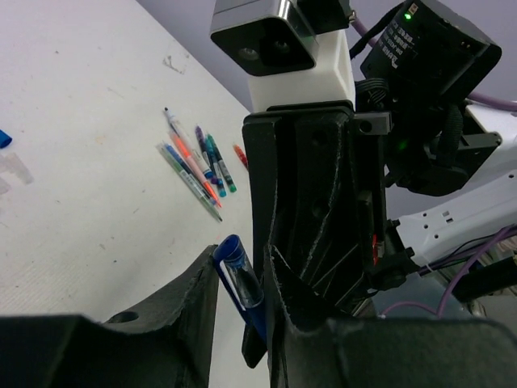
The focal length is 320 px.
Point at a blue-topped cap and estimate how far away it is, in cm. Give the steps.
Pixel: (230, 252)
Endpoints: (215, 260), (243, 246)
Span in the image = √((243 − 215)² + (260 − 246)²) = 31 px
Actual span ≈ 1.2 cm
Depth = focal length × actual span ÷ span in the image = 320 × 1.2 ÷ 31 = 12.4 cm
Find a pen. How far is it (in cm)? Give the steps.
Pixel: (186, 177)
Endpoints: (159, 144), (222, 221)
Span in the image = √((222 − 159)² + (221 − 144)²) = 99 px
Actual span ≈ 14.6 cm
Depth = focal length × actual span ÷ span in the image = 320 × 14.6 ÷ 99 = 47.2 cm
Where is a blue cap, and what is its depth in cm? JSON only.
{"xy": [6, 139], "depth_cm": 31.4}
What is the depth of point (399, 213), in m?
0.764
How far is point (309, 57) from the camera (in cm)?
14.6
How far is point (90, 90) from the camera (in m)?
0.435
